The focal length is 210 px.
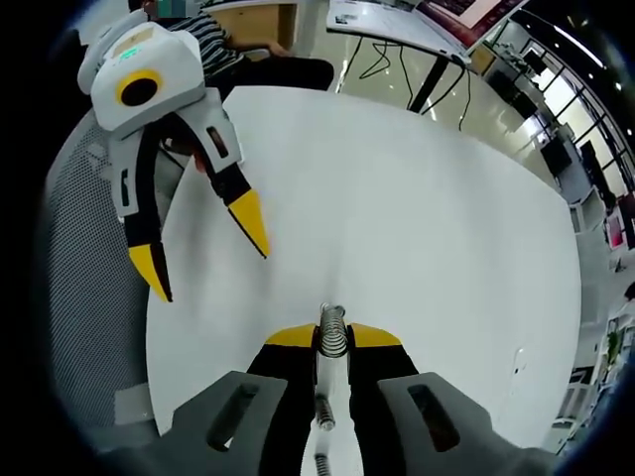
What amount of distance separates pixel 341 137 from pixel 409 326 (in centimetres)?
27.0

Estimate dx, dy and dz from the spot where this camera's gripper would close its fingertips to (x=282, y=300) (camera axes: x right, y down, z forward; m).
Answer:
(-0.048, 0.006, 0.081)

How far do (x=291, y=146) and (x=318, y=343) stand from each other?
0.253 meters

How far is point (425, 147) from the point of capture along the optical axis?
0.306 metres

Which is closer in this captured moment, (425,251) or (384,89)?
(425,251)

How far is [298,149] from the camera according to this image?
0.270 m

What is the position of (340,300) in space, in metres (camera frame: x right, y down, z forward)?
(0.016, 0.069, 0.214)

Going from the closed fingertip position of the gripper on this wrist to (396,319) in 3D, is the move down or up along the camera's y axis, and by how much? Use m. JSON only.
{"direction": "down", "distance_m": 0.033}

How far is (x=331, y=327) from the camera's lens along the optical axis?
0.113m

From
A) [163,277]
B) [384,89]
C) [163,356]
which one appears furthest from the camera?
[384,89]

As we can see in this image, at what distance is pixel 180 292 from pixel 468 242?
387 millimetres

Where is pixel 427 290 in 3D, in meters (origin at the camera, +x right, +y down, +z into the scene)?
(0.123, 0.066, 0.228)

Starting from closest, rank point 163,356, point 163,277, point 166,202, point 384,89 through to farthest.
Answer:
point 163,277 → point 163,356 → point 166,202 → point 384,89

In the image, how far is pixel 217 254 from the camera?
213mm

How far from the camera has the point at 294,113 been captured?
0.294 m

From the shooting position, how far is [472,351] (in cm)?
20.7

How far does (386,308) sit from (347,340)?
132 mm

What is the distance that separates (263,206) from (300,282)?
97 mm

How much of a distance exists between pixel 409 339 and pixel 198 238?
0.889 ft

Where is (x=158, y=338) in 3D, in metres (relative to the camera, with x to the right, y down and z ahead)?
(-0.200, 0.124, 0.169)

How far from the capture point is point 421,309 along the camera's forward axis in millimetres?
220

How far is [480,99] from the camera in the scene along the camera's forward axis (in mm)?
1855

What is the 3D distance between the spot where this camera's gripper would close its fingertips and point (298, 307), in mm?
88

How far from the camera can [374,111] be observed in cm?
31.8

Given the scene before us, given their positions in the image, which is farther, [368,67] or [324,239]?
[368,67]

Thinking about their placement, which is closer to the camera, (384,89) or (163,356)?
(163,356)

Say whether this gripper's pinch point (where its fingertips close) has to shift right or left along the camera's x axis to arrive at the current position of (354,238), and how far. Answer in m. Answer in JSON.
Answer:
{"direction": "right", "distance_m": 0.029}
